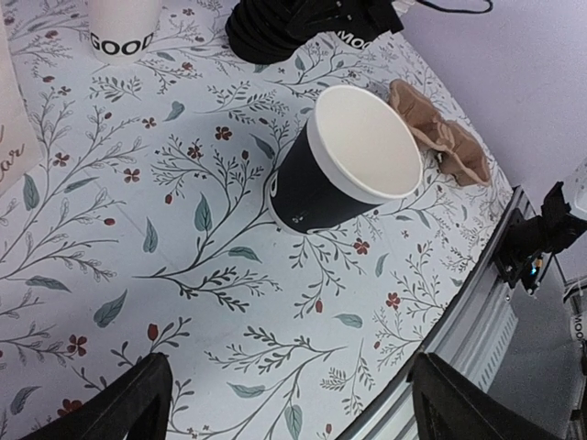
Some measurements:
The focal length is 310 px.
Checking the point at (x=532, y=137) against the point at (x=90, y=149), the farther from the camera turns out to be the point at (x=532, y=137).
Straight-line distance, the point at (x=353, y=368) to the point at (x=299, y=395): fifty-five millimetres.
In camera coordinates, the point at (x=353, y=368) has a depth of two hundred forty-one millimetres.
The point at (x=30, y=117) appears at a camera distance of one hundred ninety-four millimetres.
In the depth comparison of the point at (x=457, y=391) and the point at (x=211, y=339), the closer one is the point at (x=457, y=391).
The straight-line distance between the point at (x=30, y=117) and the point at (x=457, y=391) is three hundred twenty-two millimetres.
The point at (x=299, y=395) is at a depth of two hundred thirteen millimetres.
